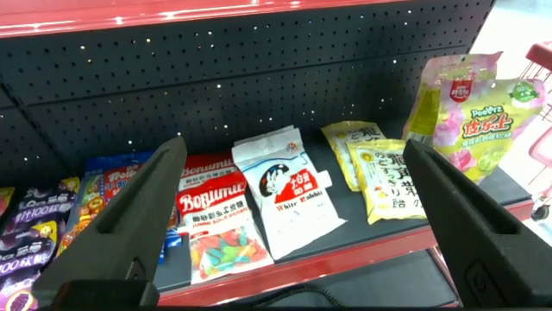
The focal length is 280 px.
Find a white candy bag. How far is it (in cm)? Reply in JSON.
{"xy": [299, 216], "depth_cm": 47.8}
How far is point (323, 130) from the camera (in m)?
0.65
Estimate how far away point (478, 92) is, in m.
0.47
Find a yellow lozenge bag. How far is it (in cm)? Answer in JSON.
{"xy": [392, 199], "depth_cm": 50.6}
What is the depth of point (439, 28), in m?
0.57
